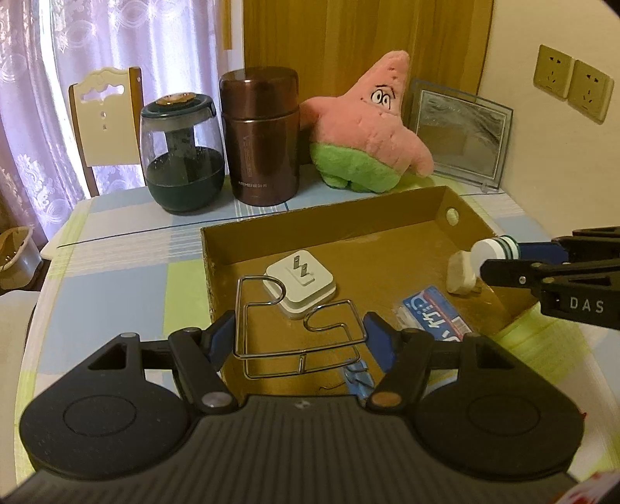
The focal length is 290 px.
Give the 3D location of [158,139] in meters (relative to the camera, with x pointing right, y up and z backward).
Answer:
(-0.188, 0.140, -0.328)

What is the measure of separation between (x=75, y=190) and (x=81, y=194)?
44mm

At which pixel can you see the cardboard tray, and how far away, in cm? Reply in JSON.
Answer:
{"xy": [349, 221], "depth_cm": 35.6}

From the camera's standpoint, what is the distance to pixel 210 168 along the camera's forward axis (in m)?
0.39

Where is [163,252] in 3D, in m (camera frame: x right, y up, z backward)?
(-0.182, -0.008, -0.351)

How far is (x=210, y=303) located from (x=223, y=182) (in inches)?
10.15

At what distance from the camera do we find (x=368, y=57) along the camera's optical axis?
1.333 feet

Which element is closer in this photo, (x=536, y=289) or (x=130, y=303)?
(x=536, y=289)

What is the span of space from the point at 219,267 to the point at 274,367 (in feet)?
0.45

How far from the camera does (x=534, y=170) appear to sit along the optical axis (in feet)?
1.35

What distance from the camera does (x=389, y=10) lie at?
34.8 cm

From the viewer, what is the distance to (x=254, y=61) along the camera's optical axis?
372 millimetres

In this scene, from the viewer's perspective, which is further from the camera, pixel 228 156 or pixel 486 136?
pixel 486 136

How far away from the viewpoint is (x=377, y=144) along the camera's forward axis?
37.8cm

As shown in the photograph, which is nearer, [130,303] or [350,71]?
[130,303]

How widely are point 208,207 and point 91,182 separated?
3.306 feet

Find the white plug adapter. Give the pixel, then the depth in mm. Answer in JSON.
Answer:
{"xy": [300, 287], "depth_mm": 285}

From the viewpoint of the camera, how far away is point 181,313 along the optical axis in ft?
0.95

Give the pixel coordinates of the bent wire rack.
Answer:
(302,353)

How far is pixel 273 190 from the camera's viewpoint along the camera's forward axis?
0.42 meters
